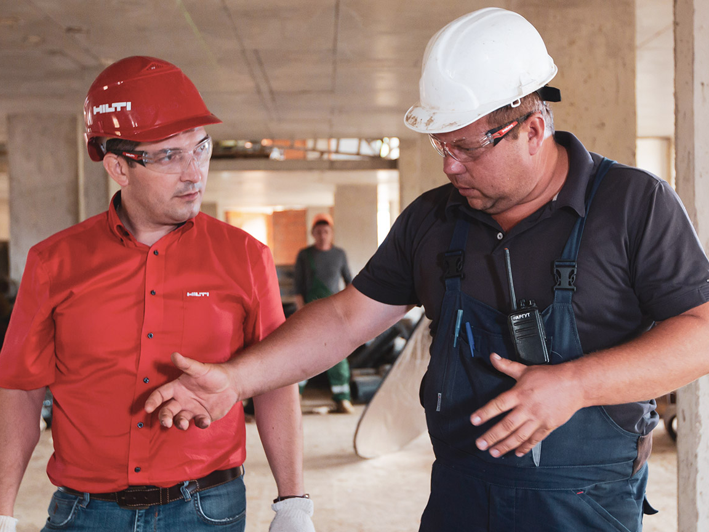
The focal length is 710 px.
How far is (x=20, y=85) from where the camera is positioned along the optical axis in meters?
9.77

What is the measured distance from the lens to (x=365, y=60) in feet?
28.7

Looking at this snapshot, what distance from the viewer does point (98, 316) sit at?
1.83m

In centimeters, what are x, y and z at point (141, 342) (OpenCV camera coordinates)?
(-55, 20, 183)

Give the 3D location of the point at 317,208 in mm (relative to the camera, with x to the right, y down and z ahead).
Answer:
(-1767, -2724, 33411)

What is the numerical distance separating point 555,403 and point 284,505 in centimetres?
92

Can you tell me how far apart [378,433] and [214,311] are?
4759 mm

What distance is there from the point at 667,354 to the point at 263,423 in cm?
113

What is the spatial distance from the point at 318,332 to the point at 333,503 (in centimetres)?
372

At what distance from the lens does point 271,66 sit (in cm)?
906

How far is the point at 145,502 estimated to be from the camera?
1.77 metres

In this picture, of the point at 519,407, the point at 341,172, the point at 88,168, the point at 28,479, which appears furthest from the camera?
the point at 341,172

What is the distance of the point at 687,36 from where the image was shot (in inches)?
115

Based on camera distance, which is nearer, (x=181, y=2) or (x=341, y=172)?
(x=181, y=2)

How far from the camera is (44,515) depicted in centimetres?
499

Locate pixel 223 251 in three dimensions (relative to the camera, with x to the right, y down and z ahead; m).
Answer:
(-0.37, -0.04, 1.97)

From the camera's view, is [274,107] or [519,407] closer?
[519,407]

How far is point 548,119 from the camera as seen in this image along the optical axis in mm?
1755

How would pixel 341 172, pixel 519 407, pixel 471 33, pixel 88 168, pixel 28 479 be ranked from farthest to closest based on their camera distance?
1. pixel 341 172
2. pixel 88 168
3. pixel 28 479
4. pixel 471 33
5. pixel 519 407

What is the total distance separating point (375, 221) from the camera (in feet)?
75.9

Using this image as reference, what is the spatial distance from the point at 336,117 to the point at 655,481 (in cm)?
886

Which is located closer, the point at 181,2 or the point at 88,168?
the point at 181,2

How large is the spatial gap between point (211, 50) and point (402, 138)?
7.83 m
